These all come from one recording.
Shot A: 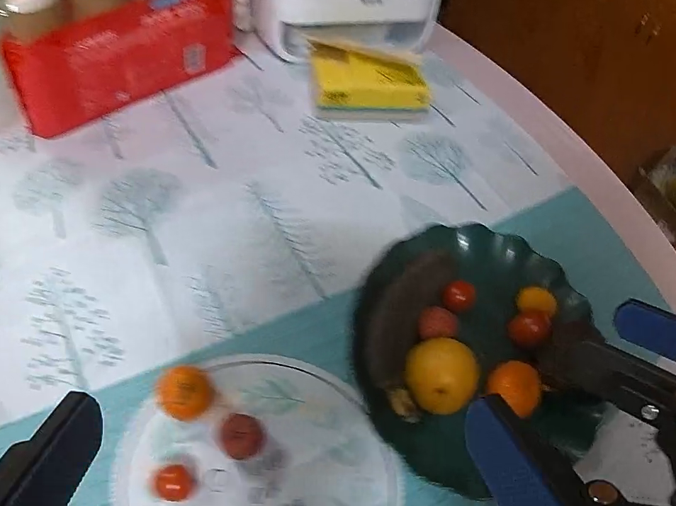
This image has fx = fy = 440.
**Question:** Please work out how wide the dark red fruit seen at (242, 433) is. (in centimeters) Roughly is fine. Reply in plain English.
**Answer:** Looks like 3 cm.

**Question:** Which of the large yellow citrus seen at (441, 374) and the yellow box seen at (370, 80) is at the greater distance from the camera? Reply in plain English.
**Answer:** That's the yellow box.

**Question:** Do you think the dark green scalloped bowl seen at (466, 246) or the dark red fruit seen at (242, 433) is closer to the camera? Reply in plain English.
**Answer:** Looks like the dark red fruit.

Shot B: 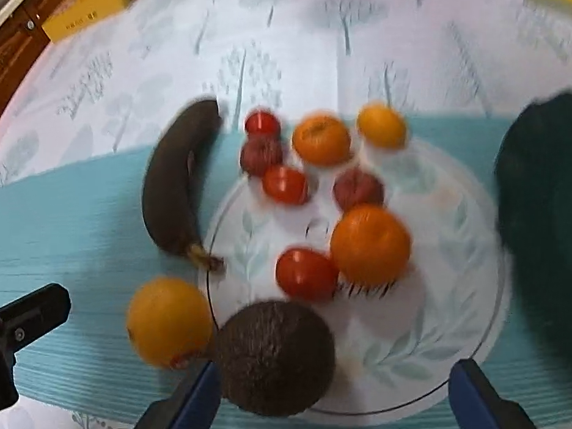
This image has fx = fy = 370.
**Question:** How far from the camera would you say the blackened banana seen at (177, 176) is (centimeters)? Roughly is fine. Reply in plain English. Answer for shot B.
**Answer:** Depth: 24 cm.

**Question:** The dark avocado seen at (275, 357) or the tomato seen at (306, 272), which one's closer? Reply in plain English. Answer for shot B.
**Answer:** The closer one is the dark avocado.

